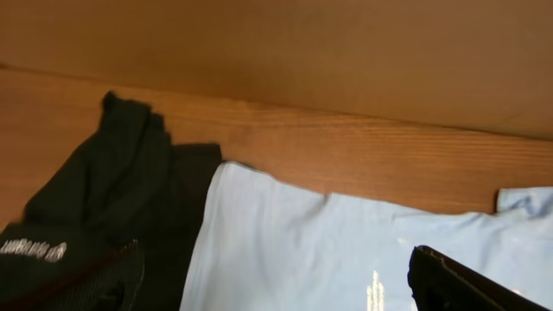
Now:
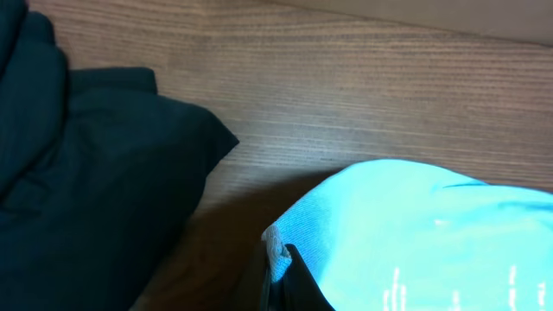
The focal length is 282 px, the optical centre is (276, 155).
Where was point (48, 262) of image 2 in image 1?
[157, 258]
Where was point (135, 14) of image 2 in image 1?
[209, 113]
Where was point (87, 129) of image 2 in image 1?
[182, 178]
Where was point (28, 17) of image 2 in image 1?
[152, 116]
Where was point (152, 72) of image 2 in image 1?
[219, 145]
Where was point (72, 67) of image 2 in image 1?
[172, 143]
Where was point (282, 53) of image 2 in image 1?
[296, 135]
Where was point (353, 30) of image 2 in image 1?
[339, 121]
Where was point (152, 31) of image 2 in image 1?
[219, 122]
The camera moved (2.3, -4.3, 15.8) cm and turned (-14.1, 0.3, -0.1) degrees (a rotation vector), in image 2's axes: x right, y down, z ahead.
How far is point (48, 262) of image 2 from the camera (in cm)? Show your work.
Match in image 1: (157, 258)
Lens distortion: small
With the camera's turn undone = (157, 258) rotated by (14.1, -0.3, 0.1) degrees = (162, 184)
Shift in x = 162 - 48 = 114 px
Pixels from centre = 162 - 276 = -114 px
Depth = (focal length * move right - pixels from centre * move ahead) / shift = (282 * 2.3 - (-114) * 15.8) / 114 = (648.6 - (-1801.2)) / 114 = 2449.8 / 114 = 21.5 cm
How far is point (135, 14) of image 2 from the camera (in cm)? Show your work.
Match in image 1: (209, 113)
Lens distortion: small
With the camera's turn undone = (209, 113) rotated by (14.1, -0.3, 0.1) degrees = (203, 38)
Shift in x = 203 - 135 = 68 px
Pixels from centre = 203 - 276 = -73 px
Depth = (focal length * move right - pixels from centre * move ahead) / shift = (282 * 2.3 - (-73) * 15.8) / 68 = (648.6 - (-1153.4)) / 68 = 1802 / 68 = 26.5 cm
